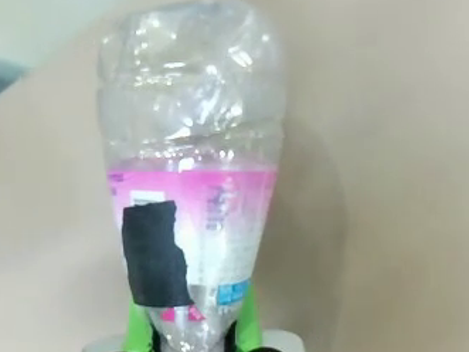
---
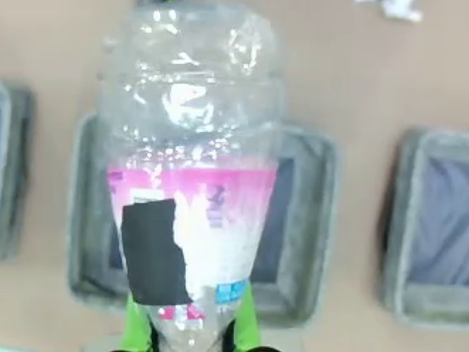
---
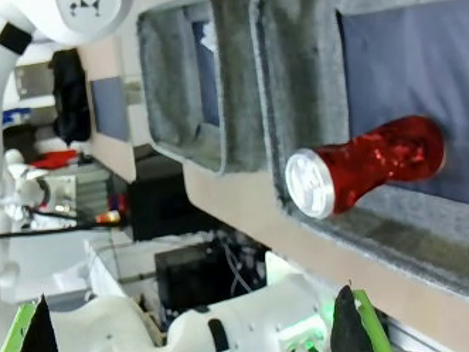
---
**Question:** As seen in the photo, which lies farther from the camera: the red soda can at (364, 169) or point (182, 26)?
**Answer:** point (182, 26)

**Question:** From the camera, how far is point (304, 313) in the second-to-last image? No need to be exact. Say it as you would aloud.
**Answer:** fifty-seven centimetres

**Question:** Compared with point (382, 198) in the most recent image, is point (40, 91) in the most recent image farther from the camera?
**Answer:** yes

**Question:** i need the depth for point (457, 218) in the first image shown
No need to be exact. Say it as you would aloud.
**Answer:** eighteen centimetres

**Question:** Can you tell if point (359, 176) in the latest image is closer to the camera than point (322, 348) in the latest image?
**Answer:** yes

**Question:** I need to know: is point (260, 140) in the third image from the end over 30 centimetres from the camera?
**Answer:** no

